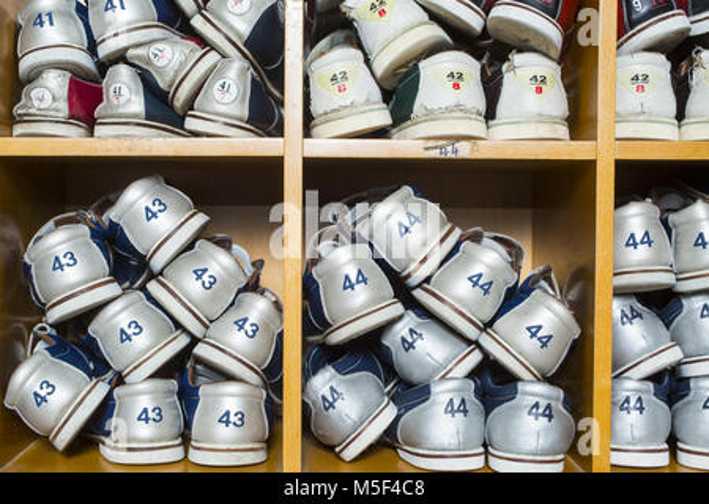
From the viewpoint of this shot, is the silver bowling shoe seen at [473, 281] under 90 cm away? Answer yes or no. Yes.
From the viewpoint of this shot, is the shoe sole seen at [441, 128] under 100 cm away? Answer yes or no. Yes.
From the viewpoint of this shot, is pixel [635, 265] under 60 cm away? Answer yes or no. No.
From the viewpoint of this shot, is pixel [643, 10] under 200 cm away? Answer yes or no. Yes.
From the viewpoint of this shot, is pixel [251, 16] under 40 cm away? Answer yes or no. No.
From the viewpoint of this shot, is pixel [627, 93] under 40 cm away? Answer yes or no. No.
